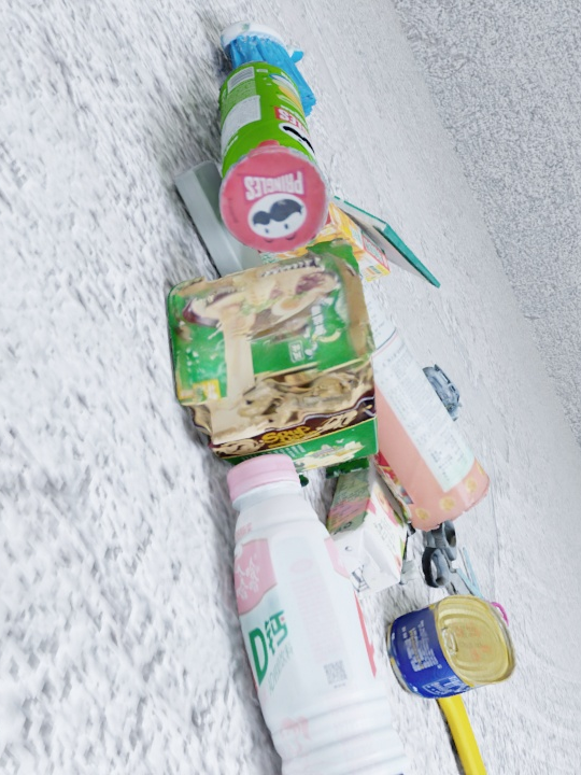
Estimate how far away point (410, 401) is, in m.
0.680
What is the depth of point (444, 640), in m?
0.779
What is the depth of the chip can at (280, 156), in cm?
73.0
